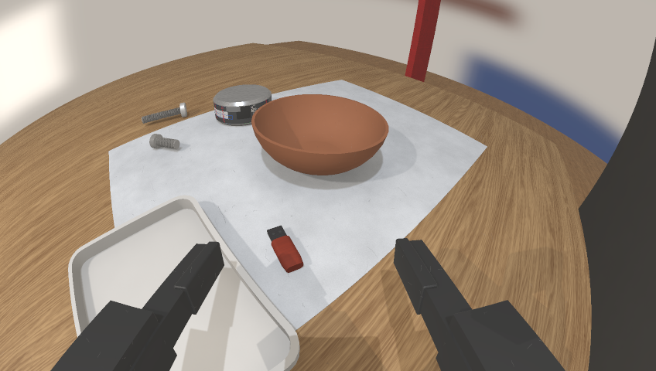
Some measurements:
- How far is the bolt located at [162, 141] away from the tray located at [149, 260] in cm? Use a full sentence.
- A straight line from the bolt located at [162, 141] to the tray located at [149, 260] would be 16.7 centimetres long.
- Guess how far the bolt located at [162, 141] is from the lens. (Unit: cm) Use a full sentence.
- The bolt located at [162, 141] has a depth from the camera of 25.7 centimetres.
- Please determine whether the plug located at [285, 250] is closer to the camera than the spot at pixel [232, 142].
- Yes.
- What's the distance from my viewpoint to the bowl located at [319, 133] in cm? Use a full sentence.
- The bowl located at [319, 133] is at a depth of 30.1 centimetres.
